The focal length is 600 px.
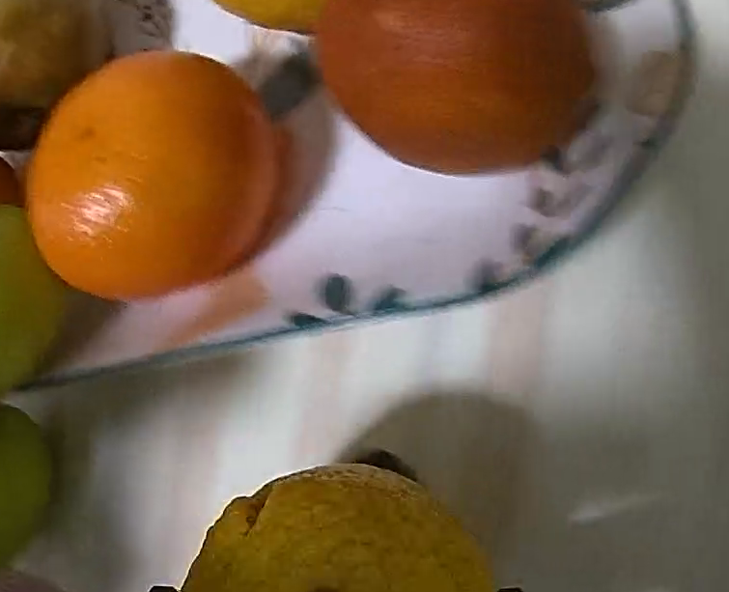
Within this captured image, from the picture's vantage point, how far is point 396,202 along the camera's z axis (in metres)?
0.143

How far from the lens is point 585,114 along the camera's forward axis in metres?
0.124

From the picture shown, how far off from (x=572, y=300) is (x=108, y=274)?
10.6 centimetres

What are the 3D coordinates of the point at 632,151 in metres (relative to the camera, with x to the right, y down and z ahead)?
(0.052, -0.031, 0.107)

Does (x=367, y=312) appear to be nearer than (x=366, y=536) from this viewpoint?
No

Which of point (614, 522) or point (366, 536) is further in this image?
point (614, 522)

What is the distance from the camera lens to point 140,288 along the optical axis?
13.3 cm

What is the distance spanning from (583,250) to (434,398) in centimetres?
5.0

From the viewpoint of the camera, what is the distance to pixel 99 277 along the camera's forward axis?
0.130m

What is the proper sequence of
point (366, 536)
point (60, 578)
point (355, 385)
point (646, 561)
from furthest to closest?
1. point (60, 578)
2. point (355, 385)
3. point (646, 561)
4. point (366, 536)

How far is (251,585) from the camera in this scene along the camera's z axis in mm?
82

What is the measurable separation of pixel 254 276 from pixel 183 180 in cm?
3.6

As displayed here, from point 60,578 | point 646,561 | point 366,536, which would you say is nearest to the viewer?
point 366,536

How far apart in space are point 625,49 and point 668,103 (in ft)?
0.074

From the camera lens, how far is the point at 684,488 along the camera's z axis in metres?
0.115

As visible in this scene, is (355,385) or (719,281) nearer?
(719,281)

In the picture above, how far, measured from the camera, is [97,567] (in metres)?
0.166

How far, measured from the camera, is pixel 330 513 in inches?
3.53

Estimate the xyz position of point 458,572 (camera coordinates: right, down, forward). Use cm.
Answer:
(1.6, 4.4, 8.9)

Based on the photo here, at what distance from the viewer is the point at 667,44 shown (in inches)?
4.32

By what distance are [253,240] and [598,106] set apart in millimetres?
85

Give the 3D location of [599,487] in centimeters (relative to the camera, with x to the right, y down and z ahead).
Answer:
(5.3, 4.0, 12.2)

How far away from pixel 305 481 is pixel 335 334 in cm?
5.8
